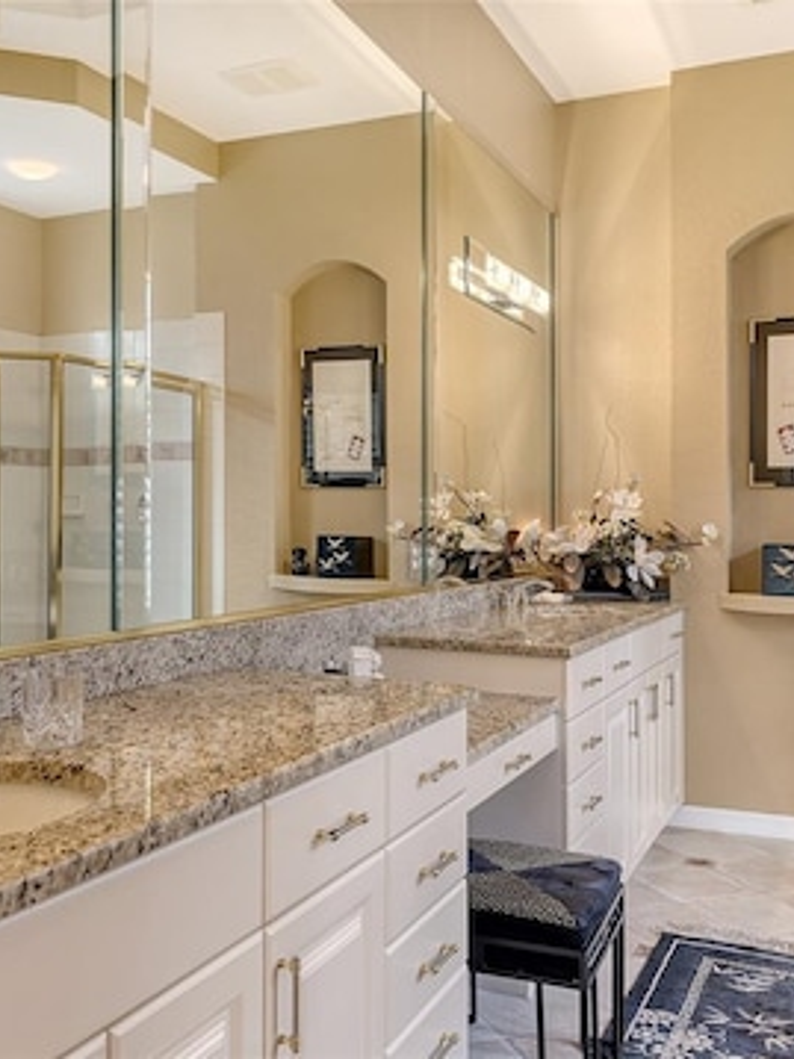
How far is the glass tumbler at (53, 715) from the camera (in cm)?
156.3
